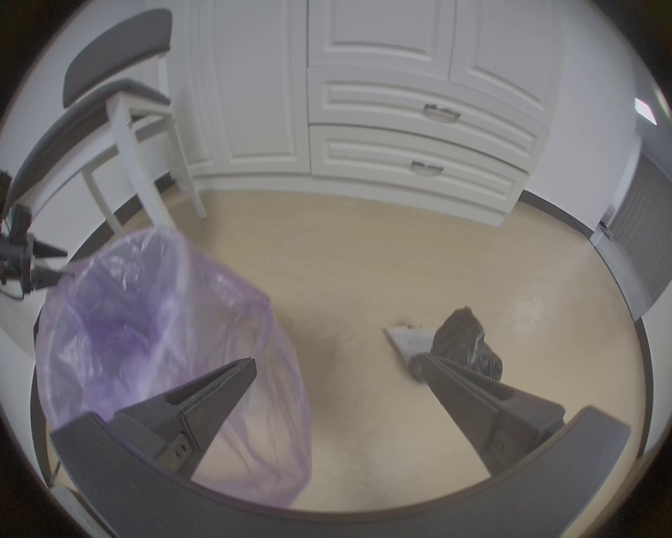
The point at column 254, row 163 closer than the point at column 347, row 229? True or false?
False
The point at column 387, row 126 or the point at column 369, row 165, which one's closer? Tell me briefly.
The nearer one is the point at column 387, row 126.
please estimate depth for the point at column 238, row 166
Tell me briefly.
The depth is 636 millimetres.
Compute the depth of the point at column 316, row 321 in camera coordinates. Tell me briefly.
The camera is 344 millimetres from the point at column 316, row 321.
Along the viewing direction, how far away is the point at column 226, row 153? Tell me briefly.
Its depth is about 590 millimetres.
Find the real distance, not the image one, between the point at column 387, row 126 and the point at column 238, row 166. Tell me briefly.
I'd say 592 millimetres.
How far is the point at column 369, row 165 away from the point at column 254, row 163? Tell me briefly.
roughly 446 millimetres
